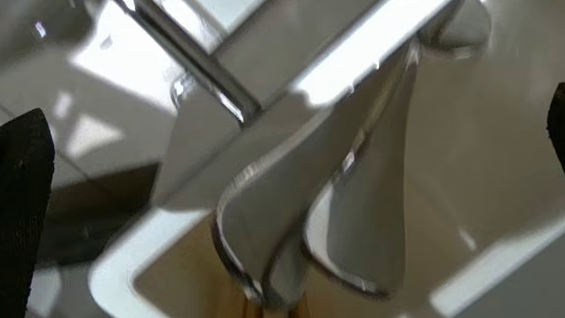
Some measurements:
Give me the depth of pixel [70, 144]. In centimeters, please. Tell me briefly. The distance between the lens and pixel [70, 144] is 79.3 cm.
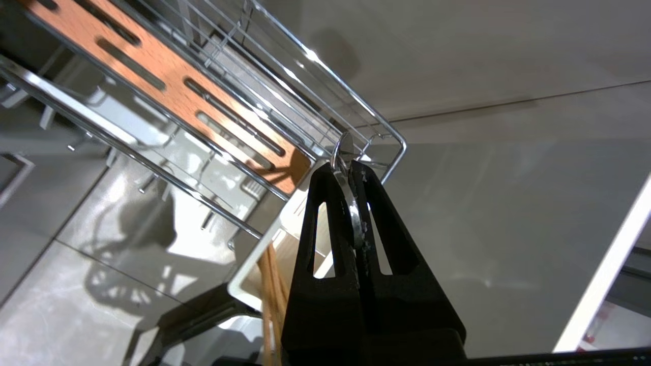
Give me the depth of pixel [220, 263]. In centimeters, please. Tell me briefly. The distance between the lens and pixel [220, 263] is 92.2 cm.
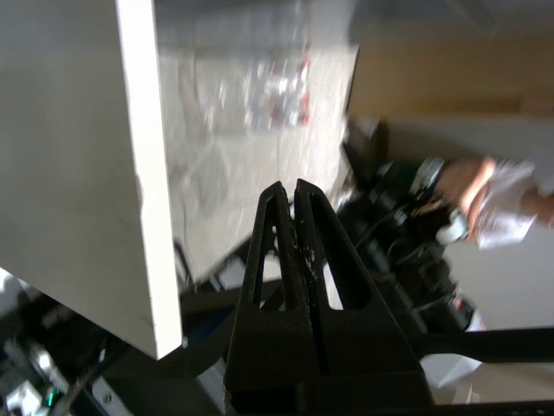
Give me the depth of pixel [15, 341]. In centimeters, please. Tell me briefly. The distance between the lens and pixel [15, 341] is 61.2 cm.
